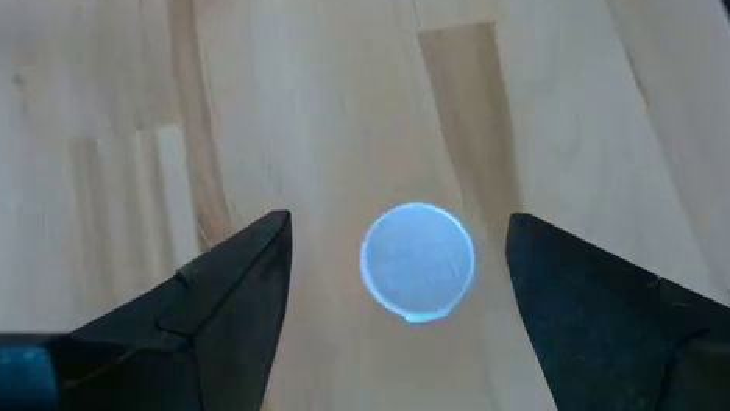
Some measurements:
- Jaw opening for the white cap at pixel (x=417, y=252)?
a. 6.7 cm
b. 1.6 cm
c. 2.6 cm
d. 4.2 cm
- c
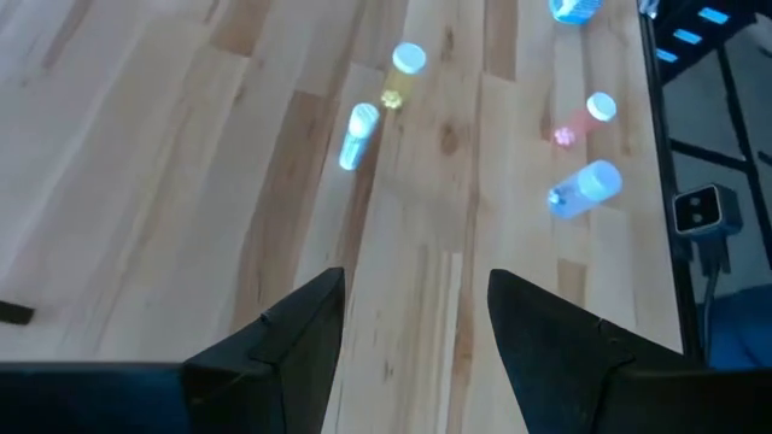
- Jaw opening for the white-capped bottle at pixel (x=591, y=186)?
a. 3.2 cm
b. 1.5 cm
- a
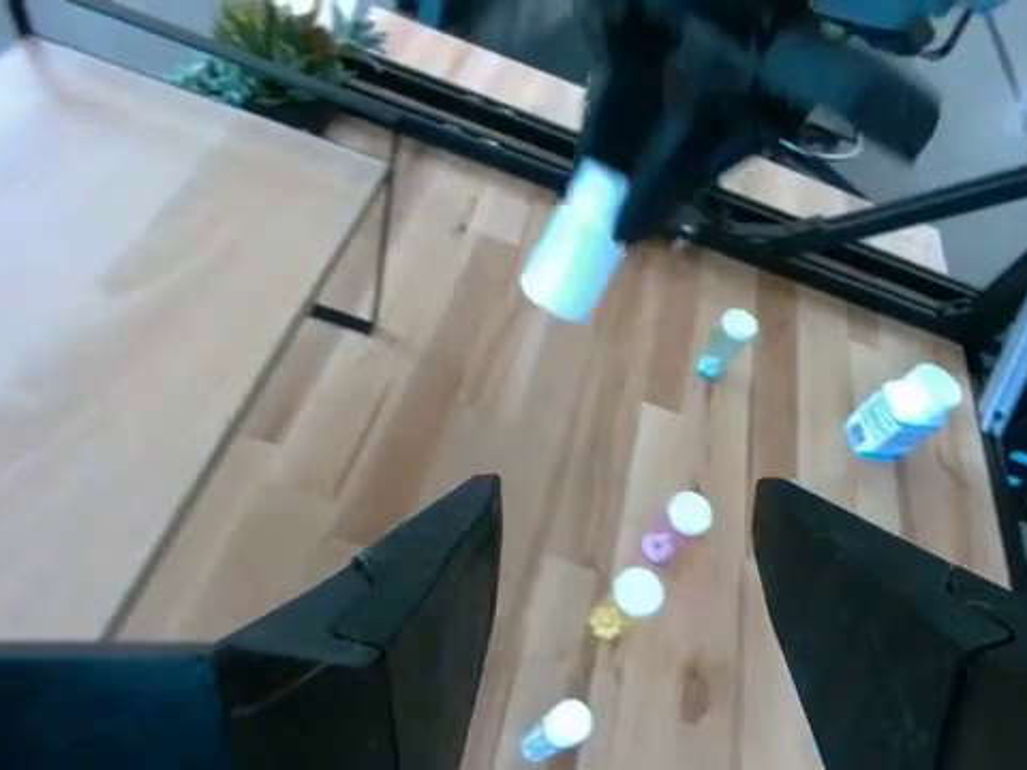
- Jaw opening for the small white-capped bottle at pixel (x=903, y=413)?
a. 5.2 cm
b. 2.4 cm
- a
